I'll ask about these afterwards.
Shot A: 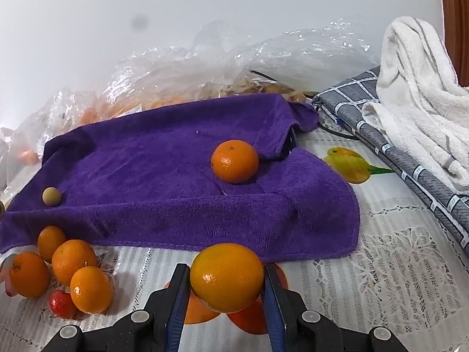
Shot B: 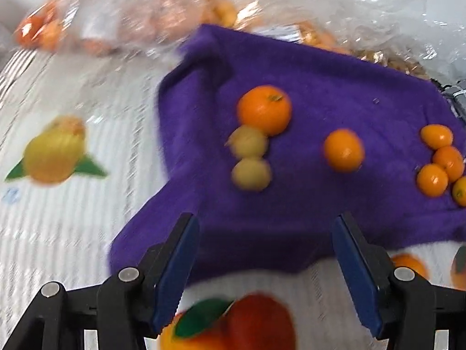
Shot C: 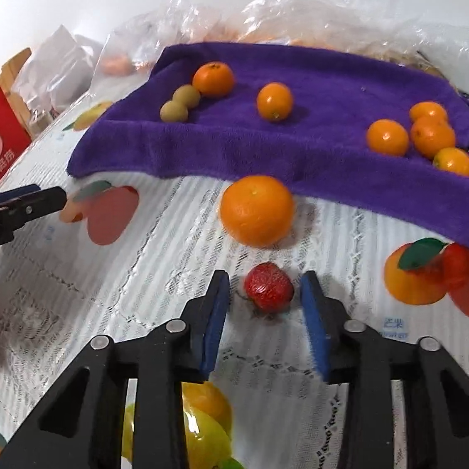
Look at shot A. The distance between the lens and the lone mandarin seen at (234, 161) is 19.8 cm.
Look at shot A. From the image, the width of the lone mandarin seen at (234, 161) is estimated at 4.2 cm.
